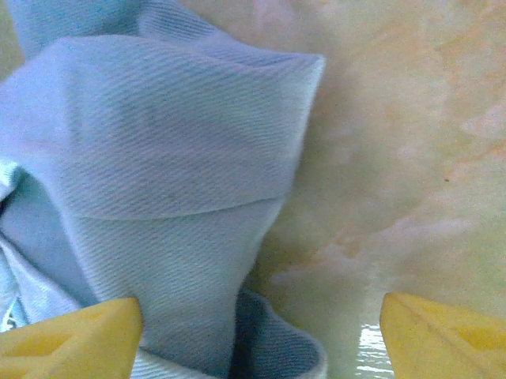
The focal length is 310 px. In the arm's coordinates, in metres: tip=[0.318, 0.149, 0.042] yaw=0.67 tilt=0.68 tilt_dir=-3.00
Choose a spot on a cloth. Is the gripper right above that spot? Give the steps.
Cloth: at (153, 129)
Going straight down, the gripper lands at: (304, 278)
Offset right in the image ≈ -0.013 m
Offset up in the image ≈ 0.054 m
Image right, in the arm's axes = (cos(yaw), sin(yaw)) = (cos(0.67), sin(0.67)) = (0.784, 0.621)
Image up, in the arm's axes = (-sin(yaw), cos(yaw)) = (-0.621, 0.784)
Move = offset right · image right + offset up · image up = -0.013 · (0.784, 0.621) + 0.054 · (-0.621, 0.784) = (-0.044, 0.034) m
Target = tip + move = (0.318, 0.149) + (-0.044, 0.034) = (0.274, 0.183) m
Length of the move = √((-0.044)² + 0.034²) = 0.056 m
Lined up (within 0.02 m)? 0.056 ≥ 0.02, so no
